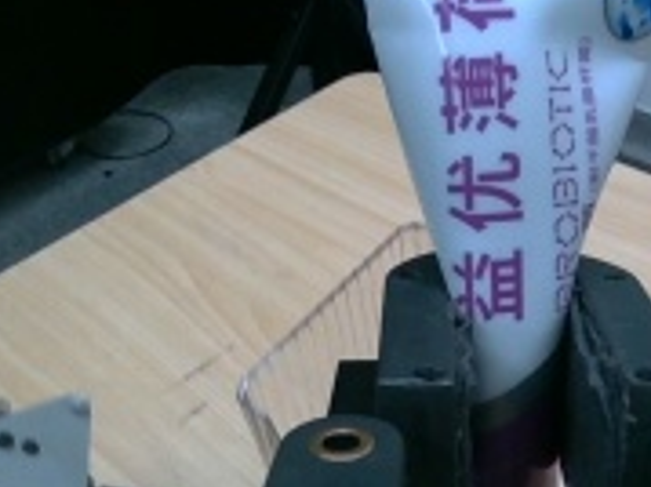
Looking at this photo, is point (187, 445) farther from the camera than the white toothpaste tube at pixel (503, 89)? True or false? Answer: True.
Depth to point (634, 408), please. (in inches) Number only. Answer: 2.8
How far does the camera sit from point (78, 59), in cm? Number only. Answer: 162.3
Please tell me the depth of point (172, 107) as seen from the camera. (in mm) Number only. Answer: 1888
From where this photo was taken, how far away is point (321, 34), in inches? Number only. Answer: 62.9
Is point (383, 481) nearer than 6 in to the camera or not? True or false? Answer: True.
